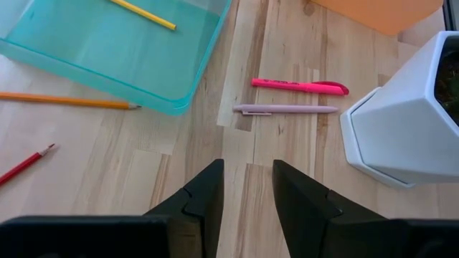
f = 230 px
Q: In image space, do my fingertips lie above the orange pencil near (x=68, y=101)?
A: no
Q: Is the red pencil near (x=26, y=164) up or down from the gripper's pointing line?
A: down
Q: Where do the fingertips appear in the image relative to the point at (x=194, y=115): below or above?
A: below
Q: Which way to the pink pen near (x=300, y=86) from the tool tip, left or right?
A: right
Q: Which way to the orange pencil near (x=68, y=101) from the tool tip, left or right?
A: left
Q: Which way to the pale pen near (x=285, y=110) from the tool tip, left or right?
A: right
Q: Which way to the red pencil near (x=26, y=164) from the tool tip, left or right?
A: left
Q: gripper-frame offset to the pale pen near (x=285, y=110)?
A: 0.060 m right, 0.023 m down, 0.201 m forward
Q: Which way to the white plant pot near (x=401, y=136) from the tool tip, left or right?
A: right
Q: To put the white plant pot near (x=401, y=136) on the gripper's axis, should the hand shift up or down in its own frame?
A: down
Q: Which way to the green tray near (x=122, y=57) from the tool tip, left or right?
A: left
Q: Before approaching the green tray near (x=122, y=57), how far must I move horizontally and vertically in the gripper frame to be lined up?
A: 0.149 m left, 0.043 m up
